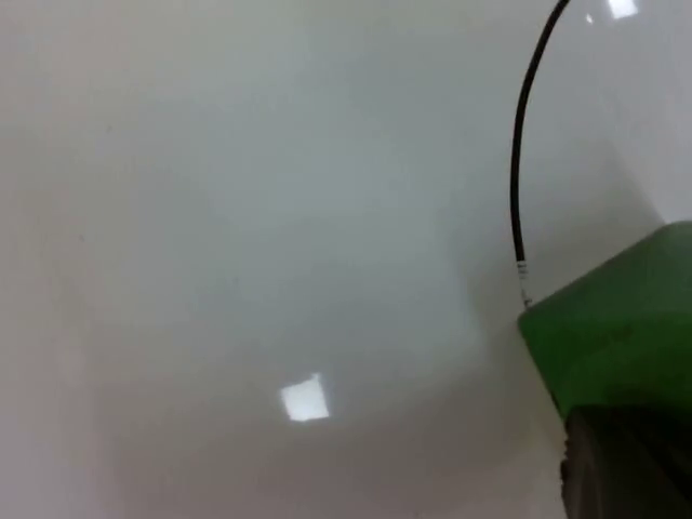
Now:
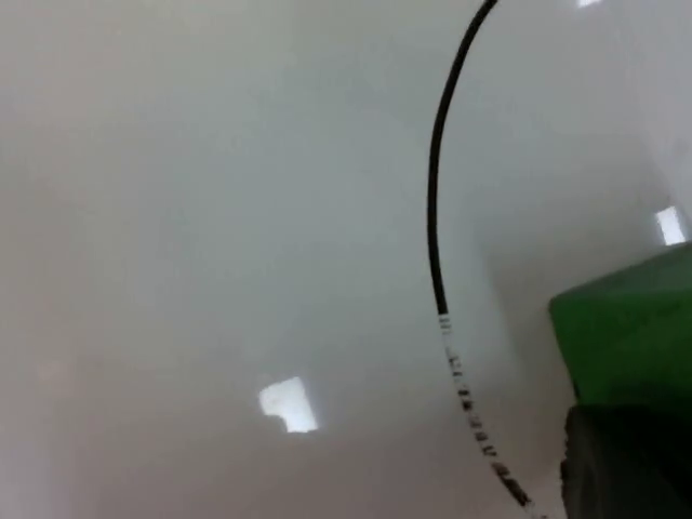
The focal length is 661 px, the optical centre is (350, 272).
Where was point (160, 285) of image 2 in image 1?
[280, 224]
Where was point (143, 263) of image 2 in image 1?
[266, 203]
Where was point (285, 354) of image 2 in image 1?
[382, 290]
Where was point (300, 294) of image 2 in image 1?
[395, 240]
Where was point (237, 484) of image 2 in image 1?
[339, 399]
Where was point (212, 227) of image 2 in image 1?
[323, 176]
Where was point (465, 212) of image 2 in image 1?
[540, 177]
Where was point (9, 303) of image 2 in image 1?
[158, 229]
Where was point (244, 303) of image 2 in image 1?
[349, 244]
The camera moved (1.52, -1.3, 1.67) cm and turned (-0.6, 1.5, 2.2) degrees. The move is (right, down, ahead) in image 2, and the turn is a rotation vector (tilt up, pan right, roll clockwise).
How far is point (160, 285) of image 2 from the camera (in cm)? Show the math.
Same point in image 1: (280, 224)
Lens distortion: small
With the camera's turn undone = (280, 224) rotated by (0.6, -1.5, -2.2) degrees = (260, 220)
Shift in x = 260 - 160 = 100 px
Pixels from centre = 260 - 350 = -90 px
Depth = (focal length × move right - pixels from centre × move ahead) / shift = (661 × 1.52 - (-90) × 1.67) / 100 = (1004.72 - (-150.3)) / 100 = 1155.02 / 100 = 11.6 cm
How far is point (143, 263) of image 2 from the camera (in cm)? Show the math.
Same point in image 1: (266, 203)
Lens distortion: small
With the camera's turn undone = (266, 203) rotated by (0.6, -1.5, -2.2) degrees = (246, 199)
Shift in x = 246 - 143 = 103 px
Pixels from centre = 246 - 350 = -104 px
Depth = (focal length × move right - pixels from centre × move ahead) / shift = (661 × 1.52 - (-104) × 1.67) / 103 = (1004.72 - (-173.68)) / 103 = 1178.4 / 103 = 11.4 cm
